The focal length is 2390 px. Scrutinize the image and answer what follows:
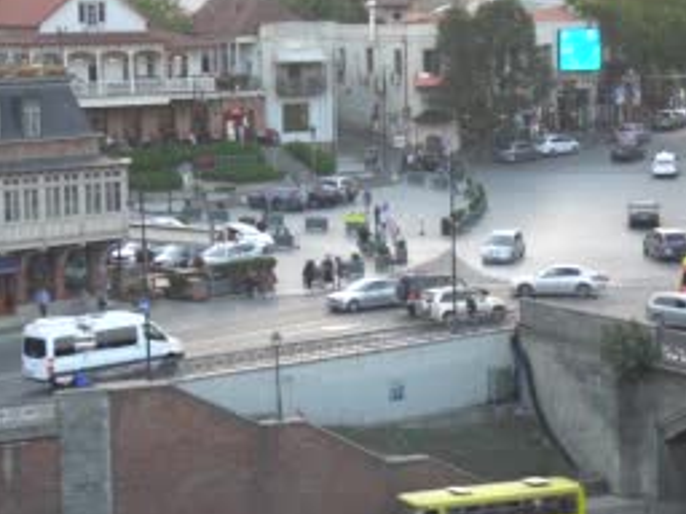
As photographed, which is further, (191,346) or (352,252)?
(352,252)

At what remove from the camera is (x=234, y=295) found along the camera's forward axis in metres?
65.7

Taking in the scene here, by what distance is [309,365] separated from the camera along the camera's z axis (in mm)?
55728

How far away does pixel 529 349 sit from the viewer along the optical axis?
58.9m

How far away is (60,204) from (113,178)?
1.93m

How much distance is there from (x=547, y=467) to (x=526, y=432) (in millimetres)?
1593

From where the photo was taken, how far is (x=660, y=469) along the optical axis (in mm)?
54386

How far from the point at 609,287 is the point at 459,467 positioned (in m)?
12.5

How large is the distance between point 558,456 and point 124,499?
11613mm

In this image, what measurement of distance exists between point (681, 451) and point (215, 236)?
72.2 ft

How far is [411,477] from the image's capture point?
53173 mm

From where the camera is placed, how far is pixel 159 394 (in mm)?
51287

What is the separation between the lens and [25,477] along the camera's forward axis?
5011 centimetres

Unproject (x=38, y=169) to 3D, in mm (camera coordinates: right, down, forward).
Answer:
(-7990, -2284, 63302)

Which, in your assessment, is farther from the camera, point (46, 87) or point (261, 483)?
point (46, 87)

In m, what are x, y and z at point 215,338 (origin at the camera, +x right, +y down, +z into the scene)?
(-3.15, 2.03, 59.29)

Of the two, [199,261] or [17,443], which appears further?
[199,261]

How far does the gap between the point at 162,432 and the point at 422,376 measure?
28.5 ft

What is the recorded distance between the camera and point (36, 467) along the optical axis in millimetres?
50291

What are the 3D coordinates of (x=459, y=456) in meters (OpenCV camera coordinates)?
(2.75, 4.71, 56.16)

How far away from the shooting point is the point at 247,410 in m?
54.8
